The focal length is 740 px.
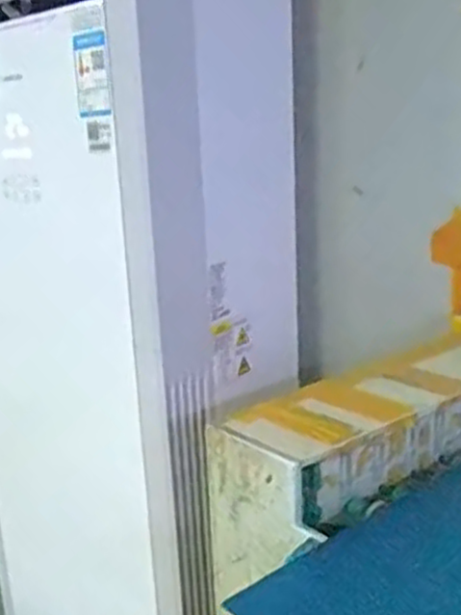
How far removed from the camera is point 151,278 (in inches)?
45.83

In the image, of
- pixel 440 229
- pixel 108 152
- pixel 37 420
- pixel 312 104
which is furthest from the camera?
pixel 37 420

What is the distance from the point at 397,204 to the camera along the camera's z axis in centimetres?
135.8

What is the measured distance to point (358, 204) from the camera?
54.81 inches

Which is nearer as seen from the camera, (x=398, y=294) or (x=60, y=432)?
(x=398, y=294)

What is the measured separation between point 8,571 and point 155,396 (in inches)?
31.53

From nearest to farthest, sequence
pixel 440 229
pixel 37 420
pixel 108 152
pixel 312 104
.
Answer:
pixel 108 152 → pixel 440 229 → pixel 312 104 → pixel 37 420

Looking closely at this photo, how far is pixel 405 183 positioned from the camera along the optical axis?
4.397 feet

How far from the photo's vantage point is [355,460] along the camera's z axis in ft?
2.731

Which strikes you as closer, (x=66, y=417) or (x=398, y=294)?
(x=398, y=294)

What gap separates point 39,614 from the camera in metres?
1.712

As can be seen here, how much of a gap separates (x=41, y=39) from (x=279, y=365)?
666 mm

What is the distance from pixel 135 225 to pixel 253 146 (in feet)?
0.896

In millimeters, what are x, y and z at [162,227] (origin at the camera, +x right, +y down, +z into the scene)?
(-110, -122, 1151)

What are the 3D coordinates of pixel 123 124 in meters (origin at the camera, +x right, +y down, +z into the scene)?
(-0.158, -0.262, 1.077)

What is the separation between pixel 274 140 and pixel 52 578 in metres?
1.150

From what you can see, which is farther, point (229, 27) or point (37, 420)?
point (37, 420)

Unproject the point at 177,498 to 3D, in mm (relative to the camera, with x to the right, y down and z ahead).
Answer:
(-92, 326, 1230)

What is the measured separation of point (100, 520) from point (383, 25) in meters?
1.218

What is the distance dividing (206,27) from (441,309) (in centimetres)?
63.0

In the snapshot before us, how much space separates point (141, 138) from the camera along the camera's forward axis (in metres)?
1.091

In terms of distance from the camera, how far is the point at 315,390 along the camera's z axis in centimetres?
93.7

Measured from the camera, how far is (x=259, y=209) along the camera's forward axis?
50.36 inches
